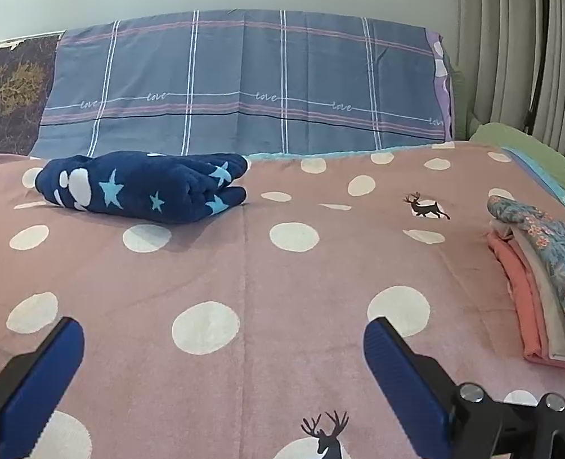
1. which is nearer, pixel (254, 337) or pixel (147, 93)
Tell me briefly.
Between pixel (254, 337) and pixel (147, 93), the one more in the foreground is pixel (254, 337).
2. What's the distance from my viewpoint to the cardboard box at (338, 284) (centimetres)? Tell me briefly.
I can't find the cardboard box in this picture.
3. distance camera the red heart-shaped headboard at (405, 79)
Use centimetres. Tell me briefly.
I can't spot any red heart-shaped headboard.
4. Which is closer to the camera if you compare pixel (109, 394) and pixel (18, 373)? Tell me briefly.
Of pixel (109, 394) and pixel (18, 373), nearest the camera position is pixel (18, 373).
